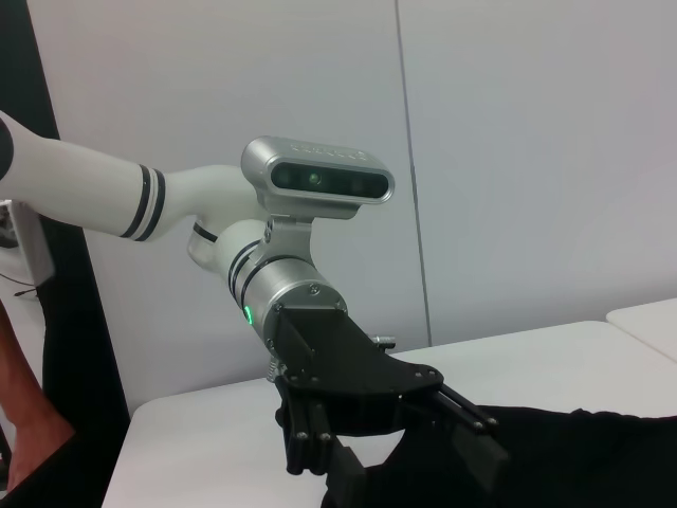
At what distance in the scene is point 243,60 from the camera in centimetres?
73.5

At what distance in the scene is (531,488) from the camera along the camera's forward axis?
50.5cm

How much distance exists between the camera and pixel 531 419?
595mm

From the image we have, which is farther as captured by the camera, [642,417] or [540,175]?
[540,175]

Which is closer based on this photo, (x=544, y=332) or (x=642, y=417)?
(x=642, y=417)

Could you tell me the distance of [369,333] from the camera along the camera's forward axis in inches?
34.27

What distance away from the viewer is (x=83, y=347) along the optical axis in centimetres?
82.1

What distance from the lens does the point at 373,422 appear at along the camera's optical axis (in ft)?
1.01

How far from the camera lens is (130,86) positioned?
72.8 cm

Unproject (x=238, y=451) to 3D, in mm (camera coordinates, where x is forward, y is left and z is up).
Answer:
(625, 103, -189)

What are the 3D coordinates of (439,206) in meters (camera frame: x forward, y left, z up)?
(0.822, -0.122, 0.064)

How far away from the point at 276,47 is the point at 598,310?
54.6 centimetres

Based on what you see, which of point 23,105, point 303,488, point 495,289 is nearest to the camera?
point 303,488

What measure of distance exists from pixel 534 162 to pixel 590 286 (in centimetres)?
19.3

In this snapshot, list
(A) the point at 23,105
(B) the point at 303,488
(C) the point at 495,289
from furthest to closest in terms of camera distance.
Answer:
1. (C) the point at 495,289
2. (A) the point at 23,105
3. (B) the point at 303,488

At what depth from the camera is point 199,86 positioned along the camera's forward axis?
29.00 inches

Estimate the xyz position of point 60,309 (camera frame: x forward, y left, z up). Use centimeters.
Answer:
(80.6, 35.4, -6.6)

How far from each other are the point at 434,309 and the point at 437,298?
16mm

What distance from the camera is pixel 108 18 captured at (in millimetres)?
704

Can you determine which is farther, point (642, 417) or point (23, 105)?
point (23, 105)

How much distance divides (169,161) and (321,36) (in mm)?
228

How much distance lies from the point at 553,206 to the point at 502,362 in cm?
22.7

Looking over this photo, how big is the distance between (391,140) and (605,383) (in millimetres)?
365
